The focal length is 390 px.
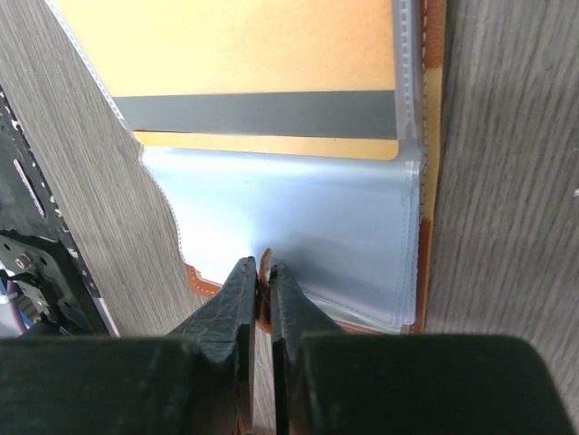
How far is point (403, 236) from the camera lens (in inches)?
4.37

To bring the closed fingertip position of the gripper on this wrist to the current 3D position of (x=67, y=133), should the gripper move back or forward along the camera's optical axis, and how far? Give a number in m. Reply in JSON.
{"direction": "forward", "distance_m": 0.025}

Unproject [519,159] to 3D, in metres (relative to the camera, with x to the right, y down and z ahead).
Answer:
(0.056, -0.014, 0.097)

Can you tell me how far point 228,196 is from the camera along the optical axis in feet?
0.432

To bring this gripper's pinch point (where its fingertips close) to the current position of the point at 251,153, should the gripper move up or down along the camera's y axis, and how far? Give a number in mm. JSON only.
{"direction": "up", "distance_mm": 39}

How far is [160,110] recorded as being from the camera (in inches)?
4.57

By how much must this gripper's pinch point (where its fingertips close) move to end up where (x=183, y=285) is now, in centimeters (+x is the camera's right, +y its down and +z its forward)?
(-4.5, 1.5, 5.1)

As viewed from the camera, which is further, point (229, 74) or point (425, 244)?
point (425, 244)

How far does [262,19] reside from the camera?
0.281ft

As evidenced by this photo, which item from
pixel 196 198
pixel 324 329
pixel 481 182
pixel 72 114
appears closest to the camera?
pixel 324 329

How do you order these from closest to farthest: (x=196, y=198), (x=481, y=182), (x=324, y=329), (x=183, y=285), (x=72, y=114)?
(x=324, y=329)
(x=481, y=182)
(x=196, y=198)
(x=72, y=114)
(x=183, y=285)

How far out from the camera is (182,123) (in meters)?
0.117

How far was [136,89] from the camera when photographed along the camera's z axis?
0.374 ft

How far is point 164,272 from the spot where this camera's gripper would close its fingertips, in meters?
0.077

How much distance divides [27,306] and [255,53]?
32.8cm

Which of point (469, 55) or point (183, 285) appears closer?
point (469, 55)

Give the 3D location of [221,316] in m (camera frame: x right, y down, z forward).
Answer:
(-0.016, 0.023, 0.089)

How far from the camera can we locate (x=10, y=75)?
0.555 ft

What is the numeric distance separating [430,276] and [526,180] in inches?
1.67

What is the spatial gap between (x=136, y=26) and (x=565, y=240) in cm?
12.4

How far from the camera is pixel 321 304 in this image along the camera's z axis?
143mm

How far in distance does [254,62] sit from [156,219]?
4.25 inches

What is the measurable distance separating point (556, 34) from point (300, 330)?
80 millimetres

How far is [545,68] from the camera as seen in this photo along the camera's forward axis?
85 mm

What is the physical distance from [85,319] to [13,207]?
0.088 m

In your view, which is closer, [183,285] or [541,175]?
[541,175]

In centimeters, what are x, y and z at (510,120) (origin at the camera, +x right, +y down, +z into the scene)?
(5.2, -2.3, 9.3)
